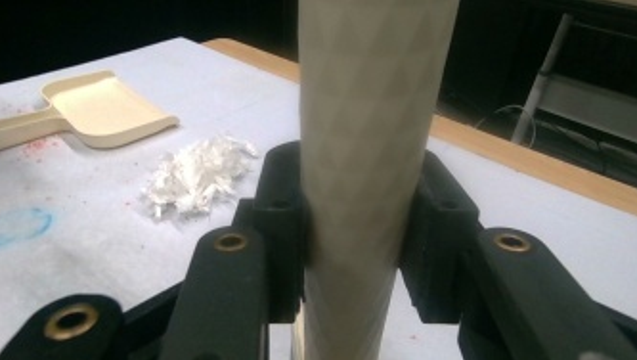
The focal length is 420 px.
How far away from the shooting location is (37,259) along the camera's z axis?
31.6 cm

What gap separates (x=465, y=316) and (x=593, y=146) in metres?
2.004

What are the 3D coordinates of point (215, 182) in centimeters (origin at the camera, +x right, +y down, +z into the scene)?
(-10.0, 0.3, 40.3)

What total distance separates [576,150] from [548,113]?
294mm

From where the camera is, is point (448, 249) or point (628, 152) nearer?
point (448, 249)

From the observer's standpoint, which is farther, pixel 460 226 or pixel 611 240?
pixel 611 240

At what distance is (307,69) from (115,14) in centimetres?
130.7

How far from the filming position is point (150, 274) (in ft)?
1.028

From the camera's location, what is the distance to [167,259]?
326 millimetres

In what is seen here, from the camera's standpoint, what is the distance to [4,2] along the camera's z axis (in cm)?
91.1

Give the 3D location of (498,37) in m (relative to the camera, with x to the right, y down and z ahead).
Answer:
(0.719, -0.570, 1.644)

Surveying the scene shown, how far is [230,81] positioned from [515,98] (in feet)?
4.723

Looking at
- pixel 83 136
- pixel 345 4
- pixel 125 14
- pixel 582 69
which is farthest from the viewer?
pixel 582 69

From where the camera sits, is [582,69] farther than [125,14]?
Yes

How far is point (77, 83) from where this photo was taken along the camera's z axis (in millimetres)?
546

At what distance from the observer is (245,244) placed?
7.2cm

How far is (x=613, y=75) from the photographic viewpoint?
4.629 ft

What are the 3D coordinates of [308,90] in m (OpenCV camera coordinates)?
(-0.002, -0.016, 0.072)

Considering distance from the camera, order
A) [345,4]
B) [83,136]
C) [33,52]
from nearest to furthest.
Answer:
[345,4] → [83,136] → [33,52]

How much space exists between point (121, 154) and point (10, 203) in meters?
0.109

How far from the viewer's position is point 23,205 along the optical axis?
1.187ft

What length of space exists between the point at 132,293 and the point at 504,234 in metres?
0.287

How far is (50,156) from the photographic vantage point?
42.2cm
